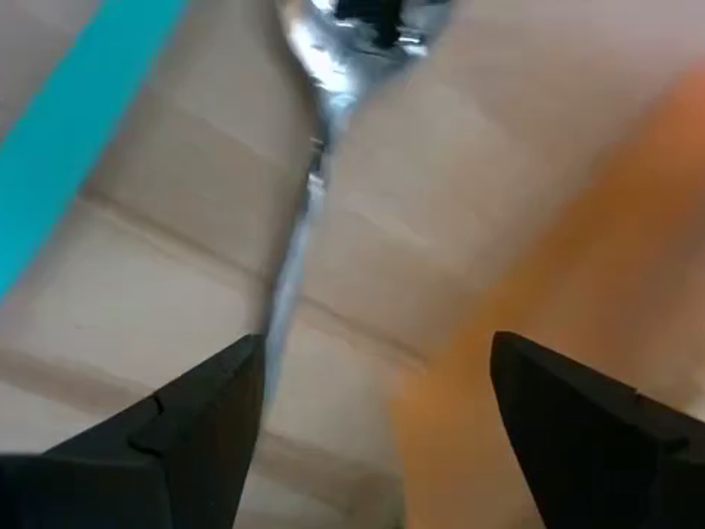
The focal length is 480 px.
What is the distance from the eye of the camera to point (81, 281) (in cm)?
14.1

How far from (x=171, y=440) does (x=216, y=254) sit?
9.3 centimetres

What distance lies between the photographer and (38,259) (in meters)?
0.14

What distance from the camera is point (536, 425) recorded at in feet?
0.29

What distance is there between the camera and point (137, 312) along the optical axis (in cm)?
15.1

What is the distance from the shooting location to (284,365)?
17.4 cm

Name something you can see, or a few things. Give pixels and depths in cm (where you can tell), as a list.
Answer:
- metal spoon (335, 85): 13.1 cm
- teal stick (56, 147): 11.3 cm
- orange bin (627, 265)

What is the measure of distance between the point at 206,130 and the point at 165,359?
0.08 metres

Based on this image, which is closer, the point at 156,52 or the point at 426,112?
the point at 156,52

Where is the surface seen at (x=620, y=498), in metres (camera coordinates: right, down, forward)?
(0.037, 0.032, 0.066)

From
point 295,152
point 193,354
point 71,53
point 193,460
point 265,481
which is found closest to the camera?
point 193,460

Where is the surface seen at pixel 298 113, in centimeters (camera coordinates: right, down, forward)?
(-1.5, -4.2, 13.4)

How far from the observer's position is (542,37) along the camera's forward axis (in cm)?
14.1

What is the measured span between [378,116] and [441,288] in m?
0.07

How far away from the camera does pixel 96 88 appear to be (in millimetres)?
110

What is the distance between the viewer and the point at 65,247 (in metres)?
0.14

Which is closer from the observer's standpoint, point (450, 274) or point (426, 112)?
point (426, 112)
